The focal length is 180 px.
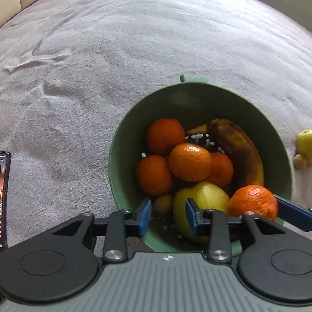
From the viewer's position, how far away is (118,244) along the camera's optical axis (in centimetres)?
7.0

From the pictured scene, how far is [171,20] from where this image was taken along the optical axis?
0.39 meters

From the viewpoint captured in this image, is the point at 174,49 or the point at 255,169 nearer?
the point at 255,169

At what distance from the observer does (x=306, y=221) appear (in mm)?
103

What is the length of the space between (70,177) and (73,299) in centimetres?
19.6

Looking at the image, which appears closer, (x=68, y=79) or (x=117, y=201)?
(x=117, y=201)

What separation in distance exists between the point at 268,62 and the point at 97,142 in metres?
0.47

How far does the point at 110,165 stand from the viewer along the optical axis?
0.15m

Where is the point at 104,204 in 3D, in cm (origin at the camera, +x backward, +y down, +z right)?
(-20.4, 5.7, -6.3)

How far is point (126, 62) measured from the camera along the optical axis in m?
0.30

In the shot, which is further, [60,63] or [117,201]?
[60,63]

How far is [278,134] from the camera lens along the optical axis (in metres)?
0.17

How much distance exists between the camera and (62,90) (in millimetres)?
263

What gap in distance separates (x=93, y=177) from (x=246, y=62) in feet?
1.33

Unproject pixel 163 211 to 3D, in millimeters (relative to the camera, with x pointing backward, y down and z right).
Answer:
(-194, 62, 9)

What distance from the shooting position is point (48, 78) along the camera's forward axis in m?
0.27

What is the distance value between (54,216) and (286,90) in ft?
1.70
